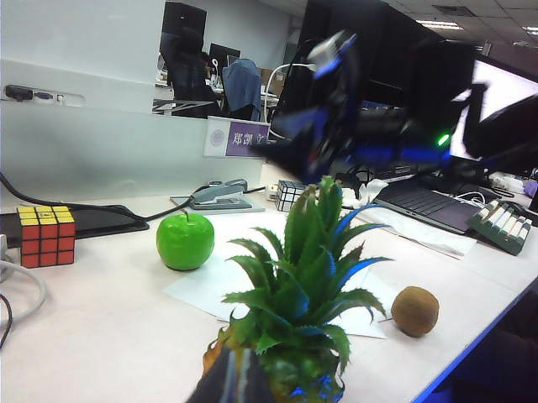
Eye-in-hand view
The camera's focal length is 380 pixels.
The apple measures 7.5 cm across.
